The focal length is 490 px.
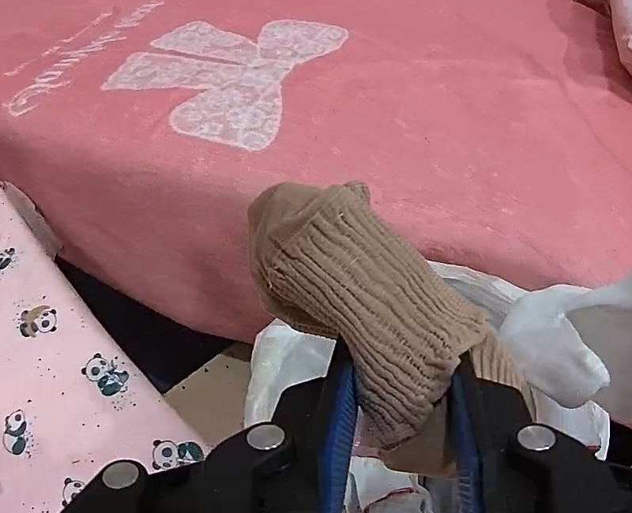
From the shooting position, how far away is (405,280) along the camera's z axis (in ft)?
0.335

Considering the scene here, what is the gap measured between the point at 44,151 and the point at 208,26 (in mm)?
258

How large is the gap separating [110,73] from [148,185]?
162 mm

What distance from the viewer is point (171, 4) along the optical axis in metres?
0.592

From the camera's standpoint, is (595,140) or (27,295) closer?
(27,295)

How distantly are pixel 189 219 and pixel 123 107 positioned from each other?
0.423 feet

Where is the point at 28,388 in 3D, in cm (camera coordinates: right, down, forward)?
(-20.9, 9.5, 29.6)

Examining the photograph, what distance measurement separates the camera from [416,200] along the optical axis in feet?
1.251

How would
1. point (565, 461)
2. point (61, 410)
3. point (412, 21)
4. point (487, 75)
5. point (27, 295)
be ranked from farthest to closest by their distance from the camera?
point (412, 21)
point (487, 75)
point (27, 295)
point (61, 410)
point (565, 461)

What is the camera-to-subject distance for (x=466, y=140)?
0.437m

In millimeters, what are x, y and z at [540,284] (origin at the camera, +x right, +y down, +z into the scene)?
(176, 24, 355)

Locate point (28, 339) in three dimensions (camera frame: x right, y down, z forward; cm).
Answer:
(-22.1, 6.5, 32.0)

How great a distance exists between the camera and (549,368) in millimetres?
144

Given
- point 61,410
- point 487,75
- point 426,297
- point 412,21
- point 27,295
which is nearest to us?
point 426,297

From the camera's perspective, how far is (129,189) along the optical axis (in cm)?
42.3

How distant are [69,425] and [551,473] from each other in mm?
310

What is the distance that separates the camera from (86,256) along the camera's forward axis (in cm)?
53.3

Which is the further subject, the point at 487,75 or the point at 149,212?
the point at 487,75

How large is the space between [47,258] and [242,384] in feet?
0.892

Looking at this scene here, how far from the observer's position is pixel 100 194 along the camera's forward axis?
17.39 inches

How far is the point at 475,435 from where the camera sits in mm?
77

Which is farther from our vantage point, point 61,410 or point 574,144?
point 574,144

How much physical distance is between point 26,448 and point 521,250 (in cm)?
39.6
